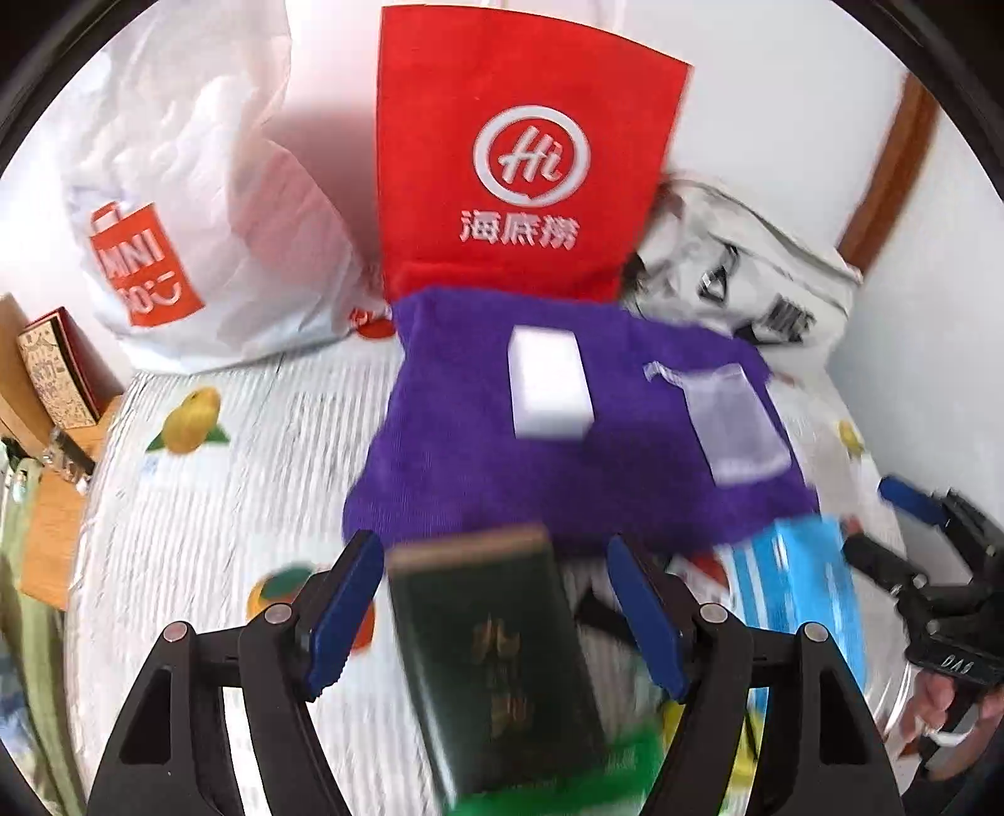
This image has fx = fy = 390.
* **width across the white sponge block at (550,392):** 5cm
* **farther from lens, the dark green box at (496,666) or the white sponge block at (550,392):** the white sponge block
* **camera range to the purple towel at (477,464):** 23cm
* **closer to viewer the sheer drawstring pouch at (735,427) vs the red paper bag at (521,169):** the red paper bag
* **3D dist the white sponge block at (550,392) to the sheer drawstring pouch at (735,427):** 18cm
